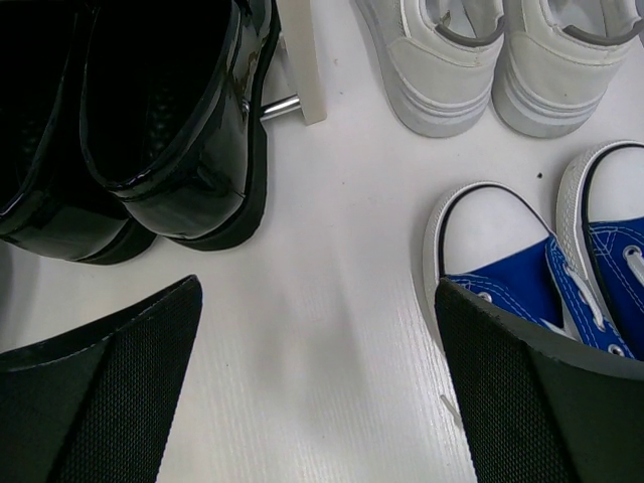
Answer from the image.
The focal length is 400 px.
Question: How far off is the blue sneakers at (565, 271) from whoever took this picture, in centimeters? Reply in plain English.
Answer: 22.3 centimeters or so.

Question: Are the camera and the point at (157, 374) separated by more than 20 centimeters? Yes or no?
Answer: no

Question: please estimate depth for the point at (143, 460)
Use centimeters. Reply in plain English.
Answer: Around 10.4 centimeters.

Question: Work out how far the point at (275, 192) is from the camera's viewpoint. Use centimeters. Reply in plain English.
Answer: 29.5 centimeters or so.

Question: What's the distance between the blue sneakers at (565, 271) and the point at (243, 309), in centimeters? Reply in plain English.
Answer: They're about 20.4 centimeters apart.

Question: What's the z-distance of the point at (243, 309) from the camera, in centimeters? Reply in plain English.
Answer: It's about 27.7 centimeters away.

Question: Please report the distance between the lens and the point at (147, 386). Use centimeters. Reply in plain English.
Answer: 10.5 centimeters from the camera.

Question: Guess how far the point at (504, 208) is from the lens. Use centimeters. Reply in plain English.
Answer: Estimated at 24.3 centimeters.

